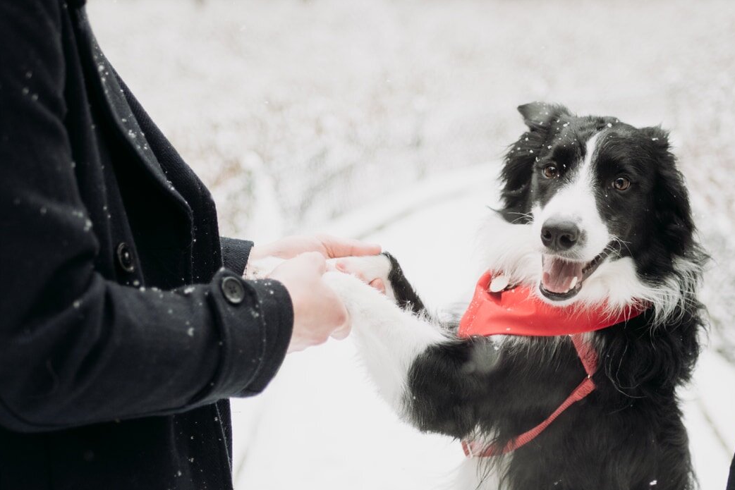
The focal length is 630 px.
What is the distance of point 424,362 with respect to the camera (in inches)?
69.8

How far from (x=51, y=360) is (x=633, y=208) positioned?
1.70 m

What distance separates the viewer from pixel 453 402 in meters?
1.77

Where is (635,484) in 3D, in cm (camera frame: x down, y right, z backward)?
(65, 73, -173)

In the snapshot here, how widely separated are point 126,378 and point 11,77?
34cm

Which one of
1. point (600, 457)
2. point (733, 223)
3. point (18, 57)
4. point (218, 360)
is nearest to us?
point (18, 57)

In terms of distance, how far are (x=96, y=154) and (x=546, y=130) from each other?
5.24 ft

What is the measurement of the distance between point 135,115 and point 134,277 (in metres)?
0.39

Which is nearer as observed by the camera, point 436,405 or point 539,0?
point 436,405

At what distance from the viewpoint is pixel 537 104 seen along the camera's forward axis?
209 centimetres

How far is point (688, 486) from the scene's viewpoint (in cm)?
179

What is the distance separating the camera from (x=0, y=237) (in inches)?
24.0

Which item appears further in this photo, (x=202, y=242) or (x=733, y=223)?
(x=733, y=223)

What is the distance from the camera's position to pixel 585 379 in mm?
1762

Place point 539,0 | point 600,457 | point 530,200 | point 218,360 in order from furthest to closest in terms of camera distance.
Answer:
point 539,0 > point 530,200 > point 600,457 > point 218,360

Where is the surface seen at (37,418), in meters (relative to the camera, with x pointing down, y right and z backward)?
(0.19, -0.36, -0.68)

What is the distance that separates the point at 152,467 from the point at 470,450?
1.25m

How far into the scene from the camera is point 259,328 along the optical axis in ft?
2.71

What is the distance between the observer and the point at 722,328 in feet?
12.3

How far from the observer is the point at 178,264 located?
1024 mm

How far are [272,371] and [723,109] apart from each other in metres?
4.89

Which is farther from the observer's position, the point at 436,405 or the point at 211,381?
the point at 436,405

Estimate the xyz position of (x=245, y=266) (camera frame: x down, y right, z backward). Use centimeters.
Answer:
(5, -28, -143)
